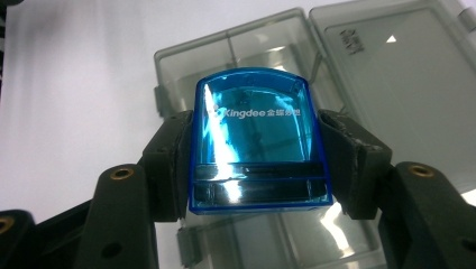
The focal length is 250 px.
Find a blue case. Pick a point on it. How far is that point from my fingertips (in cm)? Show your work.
Where the fingertips would meet: at (256, 148), depth: about 11.2 cm
Blue case: at (259, 170), depth: about 8.2 cm
Ahead = object depth - fingertip depth = 8.2 - 11.2 = -3.0 cm
Right of the fingertips: about -0.1 cm
Down from the fingertips: about 0.6 cm
Straight-line distance = sqrt(ahead^2 + right^2 + down^2) = sqrt((-3.0)^2 + (-0.1)^2 + 0.6^2) = 3.1 cm
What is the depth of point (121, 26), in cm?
28.3
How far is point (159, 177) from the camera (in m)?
0.07
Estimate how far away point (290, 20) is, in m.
0.21
